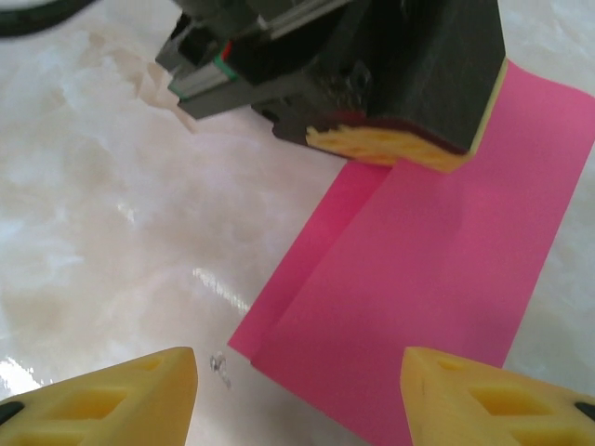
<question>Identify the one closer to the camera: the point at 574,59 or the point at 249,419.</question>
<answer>the point at 249,419</answer>
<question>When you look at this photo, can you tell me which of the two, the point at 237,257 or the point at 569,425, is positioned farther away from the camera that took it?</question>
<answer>The point at 237,257 lies farther out.</answer>
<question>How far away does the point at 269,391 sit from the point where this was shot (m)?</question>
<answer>It's roughly 0.140 meters from the lens.</answer>
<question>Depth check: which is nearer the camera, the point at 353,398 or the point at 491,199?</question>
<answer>The point at 353,398.</answer>
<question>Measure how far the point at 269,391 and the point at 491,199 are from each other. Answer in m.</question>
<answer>About 0.127 meters apart.</answer>
